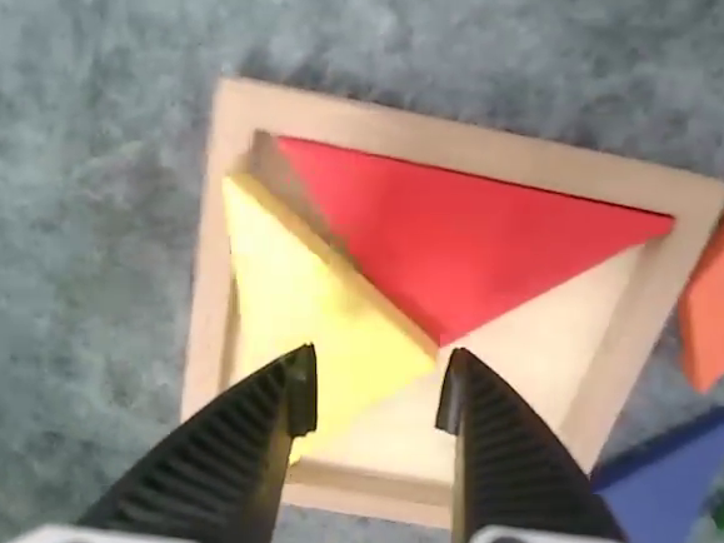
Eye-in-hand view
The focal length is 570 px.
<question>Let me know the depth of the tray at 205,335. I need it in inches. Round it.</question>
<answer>6in</answer>
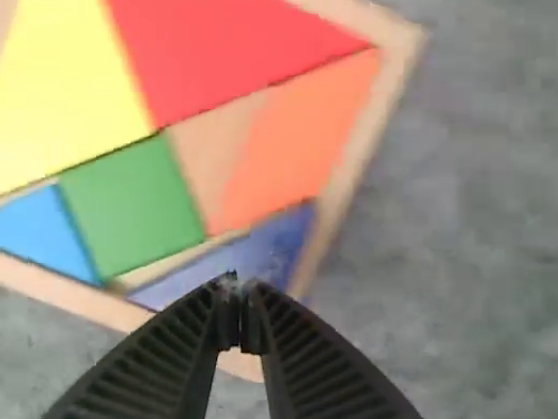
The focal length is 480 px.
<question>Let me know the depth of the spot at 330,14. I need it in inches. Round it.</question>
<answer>6in</answer>
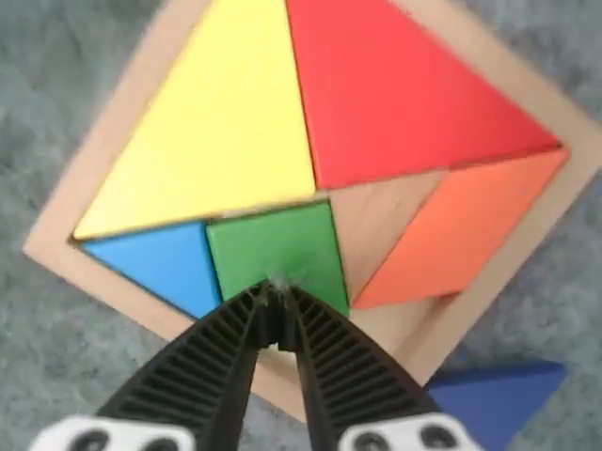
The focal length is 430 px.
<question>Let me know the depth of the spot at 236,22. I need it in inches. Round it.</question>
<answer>4in</answer>
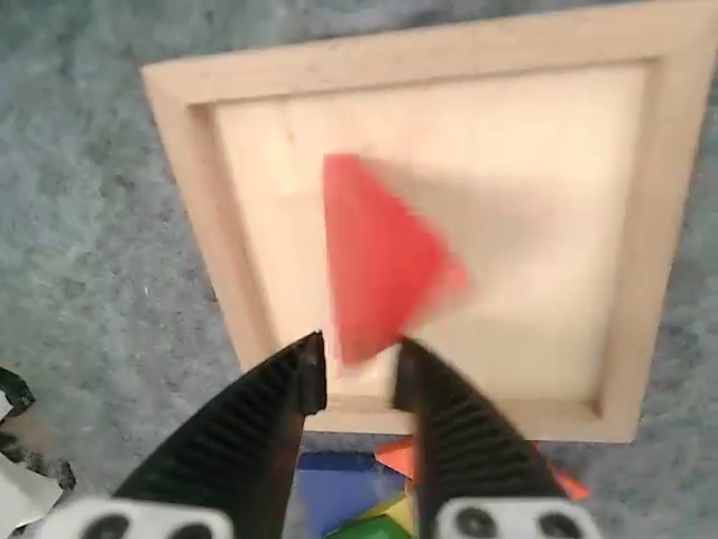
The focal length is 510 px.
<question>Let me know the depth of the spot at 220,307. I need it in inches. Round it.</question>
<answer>6in</answer>
